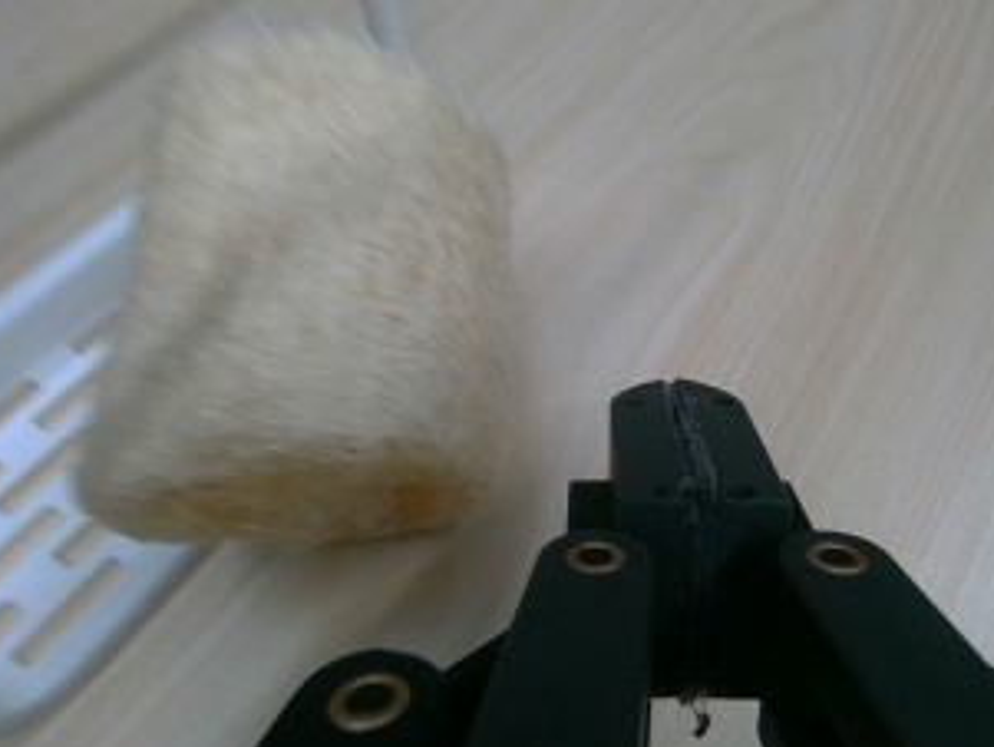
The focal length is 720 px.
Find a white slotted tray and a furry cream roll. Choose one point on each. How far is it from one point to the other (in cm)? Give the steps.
White slotted tray: at (37, 586), depth ≈ 13.5 cm
Furry cream roll: at (302, 381), depth ≈ 10.5 cm
Offset across the image ≈ 7.4 cm
Depth offset = 13.5 - 10.5 = 3.0 cm
Distance = sqrt(offset across the image^2 + depth offset^2) = sqrt(7.4^2 + 3.0^2) = 8.0 cm
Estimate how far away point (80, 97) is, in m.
0.194
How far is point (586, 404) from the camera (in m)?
0.160
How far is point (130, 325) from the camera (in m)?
0.106
